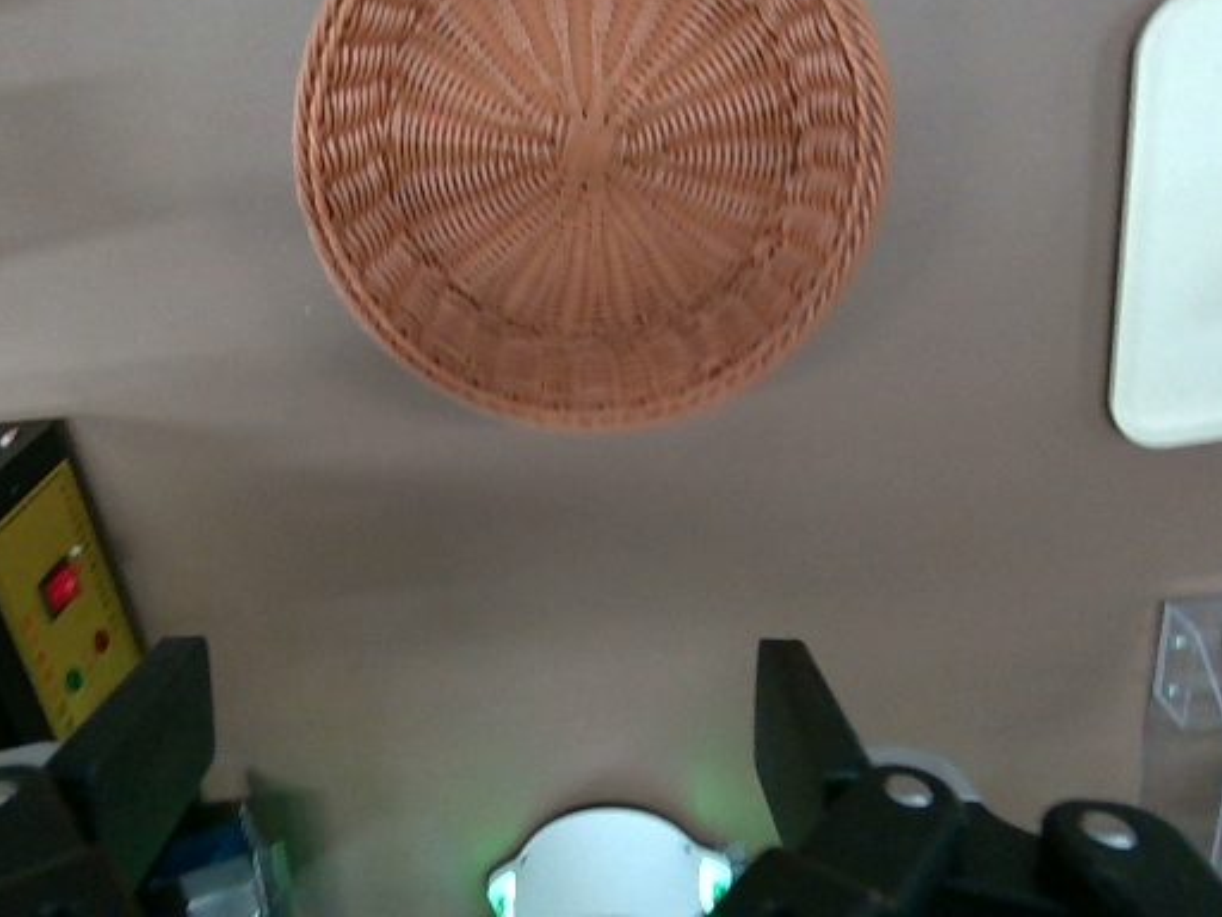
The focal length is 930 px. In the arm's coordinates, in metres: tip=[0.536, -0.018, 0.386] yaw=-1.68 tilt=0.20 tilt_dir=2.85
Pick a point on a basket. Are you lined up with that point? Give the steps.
Basket: pixel (593, 103)
Spot straight below the gripper: (557, 210)
Error right in the picture ≈ 0.020 m
Error up in the picture ≈ 0.058 m
Picture right, in the arm's axes = (cos(yaw), sin(yaw)) = (cos(-1.68), sin(-1.68)) = (-0.109, -0.994)
Picture up, in the arm's axes = (-sin(yaw), cos(yaw)) = (0.994, -0.109)
Move = error right × picture right + error up × picture up = 0.020 × (-0.109, -0.994) + 0.058 × (0.994, -0.109) = (0.055, -0.026) m
New position = tip + move = (0.536, -0.018) + (0.055, -0.026) = (0.591, -0.044) m
Distance to move = √(0.055² + (-0.026)²) = 0.061 m
Lined up (within 0.02 m)? 0.061 ≥ 0.02, so no
